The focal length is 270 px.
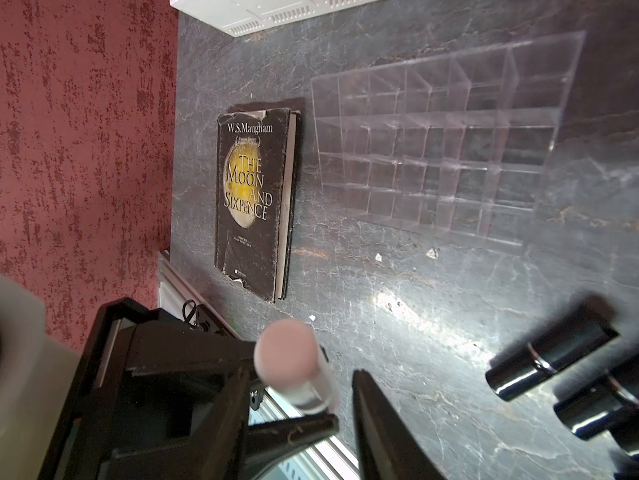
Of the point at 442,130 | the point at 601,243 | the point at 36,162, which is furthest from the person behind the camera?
the point at 36,162

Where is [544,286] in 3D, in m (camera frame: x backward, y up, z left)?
(-0.194, -0.029, -0.148)

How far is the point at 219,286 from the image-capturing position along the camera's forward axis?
0.456 meters

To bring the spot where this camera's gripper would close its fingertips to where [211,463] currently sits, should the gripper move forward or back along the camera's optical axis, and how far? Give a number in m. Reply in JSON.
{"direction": "back", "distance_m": 0.037}

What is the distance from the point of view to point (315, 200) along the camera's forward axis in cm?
30.3

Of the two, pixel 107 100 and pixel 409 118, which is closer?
pixel 409 118

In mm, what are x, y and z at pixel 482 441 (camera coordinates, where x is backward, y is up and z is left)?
(-228, -148, -128)

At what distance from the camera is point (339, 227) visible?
287mm

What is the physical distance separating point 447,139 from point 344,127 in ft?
0.319

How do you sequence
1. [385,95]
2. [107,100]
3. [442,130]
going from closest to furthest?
[442,130]
[385,95]
[107,100]

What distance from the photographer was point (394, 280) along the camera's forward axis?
0.842ft

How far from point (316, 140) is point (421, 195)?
12.6cm

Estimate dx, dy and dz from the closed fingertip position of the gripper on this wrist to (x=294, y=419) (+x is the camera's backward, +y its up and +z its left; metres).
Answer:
(-0.002, -0.011, 0.002)

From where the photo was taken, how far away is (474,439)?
232 mm

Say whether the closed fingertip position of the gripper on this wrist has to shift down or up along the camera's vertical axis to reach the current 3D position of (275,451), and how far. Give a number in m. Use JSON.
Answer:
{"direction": "down", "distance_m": 0.022}

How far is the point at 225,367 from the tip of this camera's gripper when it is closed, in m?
0.034

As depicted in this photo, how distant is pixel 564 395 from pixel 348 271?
0.568ft

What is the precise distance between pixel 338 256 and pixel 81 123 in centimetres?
50.3

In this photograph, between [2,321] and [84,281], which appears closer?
[2,321]

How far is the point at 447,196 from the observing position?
220 millimetres

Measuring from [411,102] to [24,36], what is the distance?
1.811 feet

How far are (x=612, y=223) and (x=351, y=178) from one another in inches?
6.95

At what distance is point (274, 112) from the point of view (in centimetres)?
29.6

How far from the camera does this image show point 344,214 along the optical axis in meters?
0.282

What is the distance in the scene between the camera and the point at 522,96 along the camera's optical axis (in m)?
0.186

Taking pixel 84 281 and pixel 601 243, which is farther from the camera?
pixel 84 281

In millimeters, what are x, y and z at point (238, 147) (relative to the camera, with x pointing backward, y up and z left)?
(-349, 115, 109)
